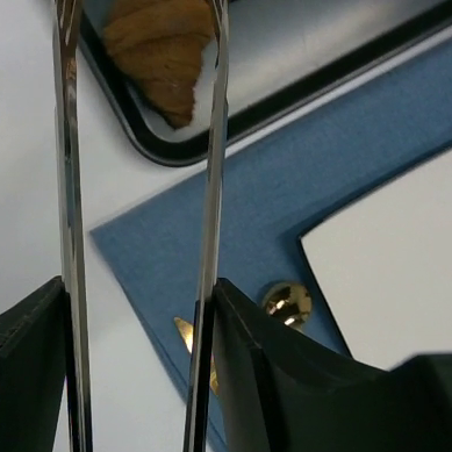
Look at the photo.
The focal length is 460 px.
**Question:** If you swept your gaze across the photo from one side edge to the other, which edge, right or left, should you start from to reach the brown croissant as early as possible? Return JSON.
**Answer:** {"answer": "left"}

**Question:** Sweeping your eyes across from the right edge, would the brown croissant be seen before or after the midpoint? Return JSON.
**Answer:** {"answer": "after"}

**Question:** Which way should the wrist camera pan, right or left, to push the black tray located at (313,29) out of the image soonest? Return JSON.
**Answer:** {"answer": "left"}

